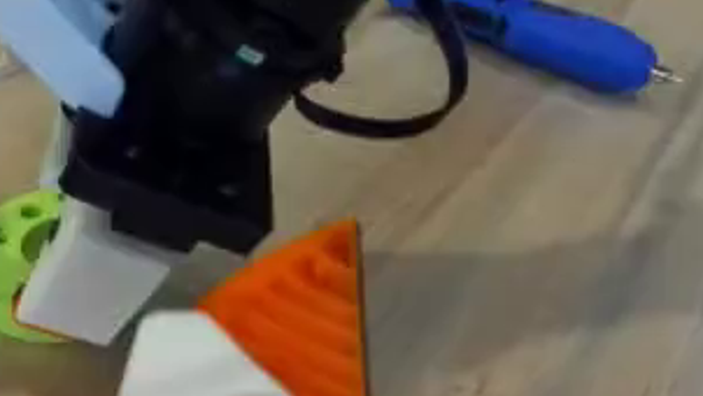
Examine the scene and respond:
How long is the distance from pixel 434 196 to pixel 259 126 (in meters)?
0.218

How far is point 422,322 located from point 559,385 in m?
0.068

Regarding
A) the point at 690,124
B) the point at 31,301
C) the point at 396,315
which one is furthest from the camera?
the point at 690,124

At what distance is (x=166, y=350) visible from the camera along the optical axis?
144 millimetres

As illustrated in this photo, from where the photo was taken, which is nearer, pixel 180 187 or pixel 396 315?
pixel 180 187

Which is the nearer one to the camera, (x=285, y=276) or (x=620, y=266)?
(x=285, y=276)

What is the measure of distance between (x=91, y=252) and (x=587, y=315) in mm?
246

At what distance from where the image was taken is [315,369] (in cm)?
14.4

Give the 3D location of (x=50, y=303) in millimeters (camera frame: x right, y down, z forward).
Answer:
(-101, 36, 287)

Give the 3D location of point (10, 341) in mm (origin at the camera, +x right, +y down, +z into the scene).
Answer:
(-144, 61, 360)

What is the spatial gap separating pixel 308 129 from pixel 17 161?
0.539ft

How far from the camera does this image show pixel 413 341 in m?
0.386

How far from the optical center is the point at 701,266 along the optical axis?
45.3 cm

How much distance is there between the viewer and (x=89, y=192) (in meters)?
0.244

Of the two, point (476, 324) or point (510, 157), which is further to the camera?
point (510, 157)

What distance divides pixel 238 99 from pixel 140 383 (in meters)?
0.133

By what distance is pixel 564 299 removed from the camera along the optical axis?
0.421 meters

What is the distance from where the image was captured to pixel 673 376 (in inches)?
15.23

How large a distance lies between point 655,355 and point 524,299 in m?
0.066

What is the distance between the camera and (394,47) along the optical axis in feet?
2.000

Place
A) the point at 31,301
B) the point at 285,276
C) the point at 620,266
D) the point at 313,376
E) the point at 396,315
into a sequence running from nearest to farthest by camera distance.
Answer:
the point at 313,376 → the point at 285,276 → the point at 31,301 → the point at 396,315 → the point at 620,266

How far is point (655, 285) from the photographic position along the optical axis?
437 mm

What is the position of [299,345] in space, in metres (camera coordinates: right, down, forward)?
(-0.009, 0.026, 0.148)
